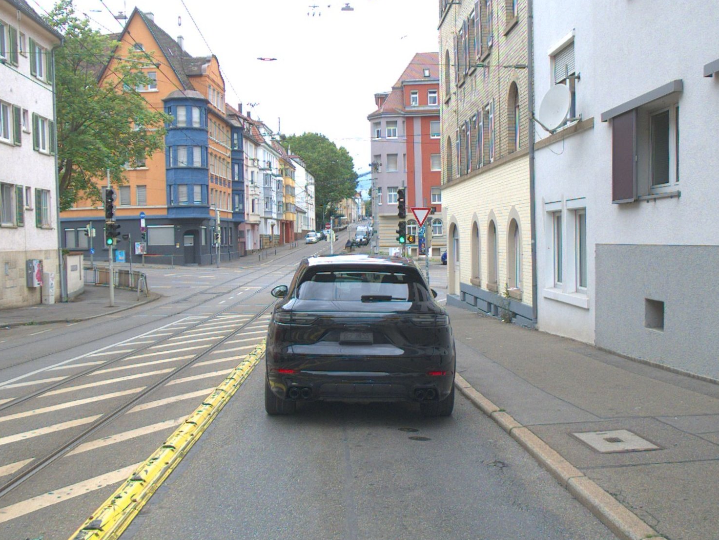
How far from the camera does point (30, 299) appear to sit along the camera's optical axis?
30.9 m

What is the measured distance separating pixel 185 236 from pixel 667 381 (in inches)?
2601

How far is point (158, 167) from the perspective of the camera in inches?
2818

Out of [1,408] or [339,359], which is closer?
[339,359]

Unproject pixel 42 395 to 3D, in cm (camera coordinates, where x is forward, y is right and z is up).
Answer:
(996, -401, -151)

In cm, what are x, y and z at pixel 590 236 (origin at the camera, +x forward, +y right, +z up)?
(1396, 408, 57)

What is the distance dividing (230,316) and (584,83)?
14.1m

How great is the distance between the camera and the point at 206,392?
979 centimetres

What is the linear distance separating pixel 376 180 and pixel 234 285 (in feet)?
87.3

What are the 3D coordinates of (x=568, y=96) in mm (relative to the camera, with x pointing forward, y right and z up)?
(13928, 3697, 2918)

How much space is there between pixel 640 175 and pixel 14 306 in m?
24.8

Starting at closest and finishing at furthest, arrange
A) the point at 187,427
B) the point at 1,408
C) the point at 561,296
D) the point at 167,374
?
the point at 187,427, the point at 1,408, the point at 167,374, the point at 561,296

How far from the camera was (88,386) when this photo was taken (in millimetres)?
10506

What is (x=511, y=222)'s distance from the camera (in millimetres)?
20214

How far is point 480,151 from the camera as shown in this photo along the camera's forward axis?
23.8 m

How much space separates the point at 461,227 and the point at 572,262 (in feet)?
42.0

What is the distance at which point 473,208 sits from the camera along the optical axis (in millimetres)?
25542

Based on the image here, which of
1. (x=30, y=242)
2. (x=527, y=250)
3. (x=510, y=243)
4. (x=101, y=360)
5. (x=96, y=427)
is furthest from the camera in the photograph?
(x=30, y=242)

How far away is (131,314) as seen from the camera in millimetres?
27637

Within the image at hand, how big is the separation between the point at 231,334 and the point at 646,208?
35.2 ft

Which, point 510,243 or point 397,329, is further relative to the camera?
point 510,243

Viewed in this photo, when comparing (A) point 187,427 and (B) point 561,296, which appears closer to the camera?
(A) point 187,427

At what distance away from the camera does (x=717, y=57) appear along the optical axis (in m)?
9.03
